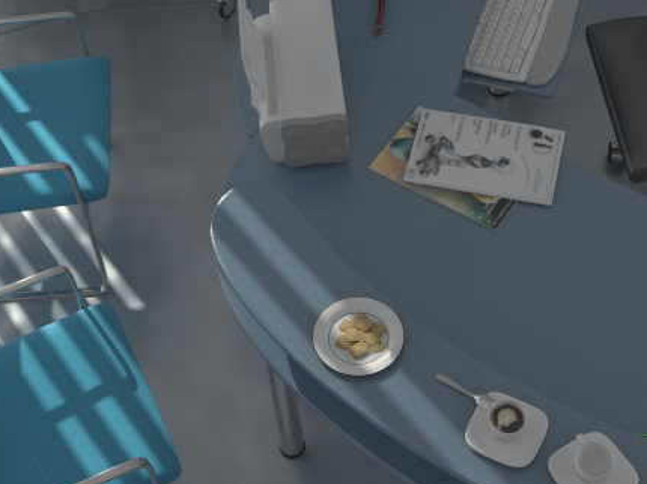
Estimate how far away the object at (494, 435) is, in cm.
220.6
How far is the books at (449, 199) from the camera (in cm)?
276.5
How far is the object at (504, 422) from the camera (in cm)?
219.3
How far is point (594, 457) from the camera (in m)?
2.10
